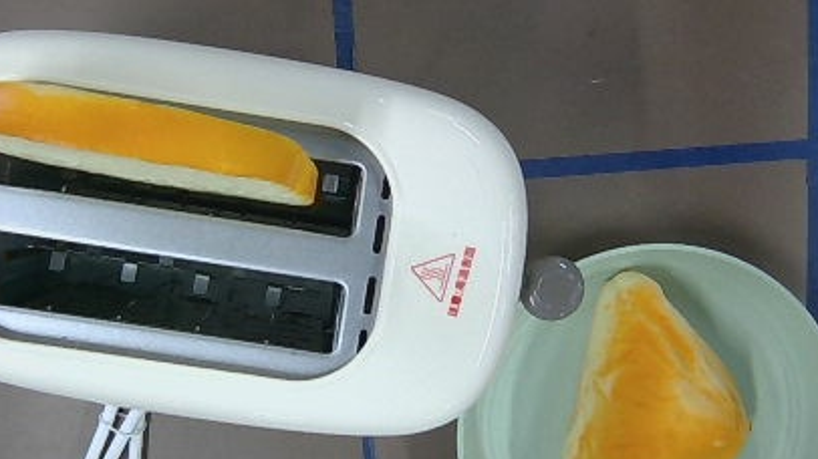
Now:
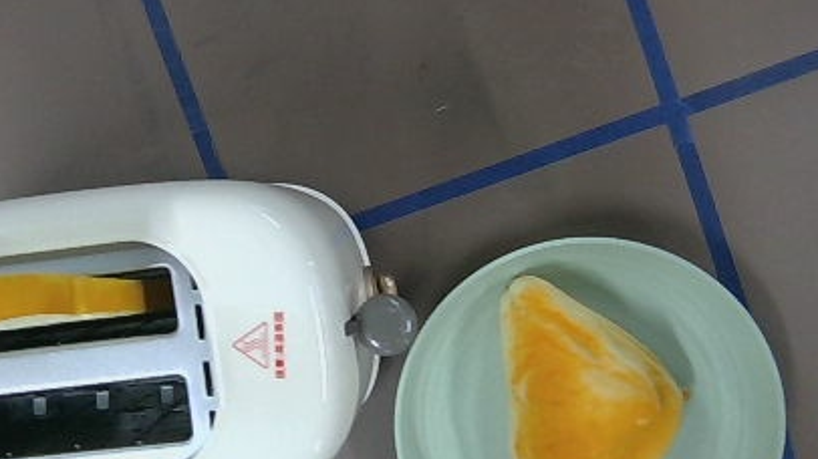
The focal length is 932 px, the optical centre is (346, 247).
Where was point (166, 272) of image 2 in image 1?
[355, 171]
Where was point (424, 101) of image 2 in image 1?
[580, 68]
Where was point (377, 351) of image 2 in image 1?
[532, 311]
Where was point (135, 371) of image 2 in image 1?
[291, 266]
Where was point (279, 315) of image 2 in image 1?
[470, 250]
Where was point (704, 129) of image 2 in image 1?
out of view
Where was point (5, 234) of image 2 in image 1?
[194, 81]
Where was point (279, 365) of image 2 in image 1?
[454, 302]
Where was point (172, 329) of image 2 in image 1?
[344, 233]
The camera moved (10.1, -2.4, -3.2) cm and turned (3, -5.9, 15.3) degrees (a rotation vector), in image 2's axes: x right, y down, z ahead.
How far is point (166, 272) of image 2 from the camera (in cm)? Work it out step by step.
In image 1: (355, 171)
Lens distortion: small
Without the rotation = (355, 171) rotated by (-3, 5.9, -15.3) degrees = (436, 207)
Disparity in x = 436 - 166 = 270 px
Pixels from centre = 436 - 346 = 90 px
Depth = (focal length · move right - pixels from centre · move ahead) / disparity = (932 · 10.1 - 90 · (-3.2)) / 270 = (9413.2 - (-288)) / 270 = 9701.2 / 270 = 35.9 cm
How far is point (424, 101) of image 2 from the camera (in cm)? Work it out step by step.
In image 1: (580, 68)
Lens distortion: small
Without the rotation = (580, 68) rotated by (-3, 5.9, -15.3) degrees = (630, 44)
Disparity in x = 630 - 424 = 206 px
Pixels from centre = 630 - 346 = 284 px
Depth = (focal length · move right - pixels from centre · move ahead) / disparity = (932 · 10.1 - 284 · (-3.2)) / 206 = (9413.2 - (-908.8)) / 206 = 10322 / 206 = 50.1 cm
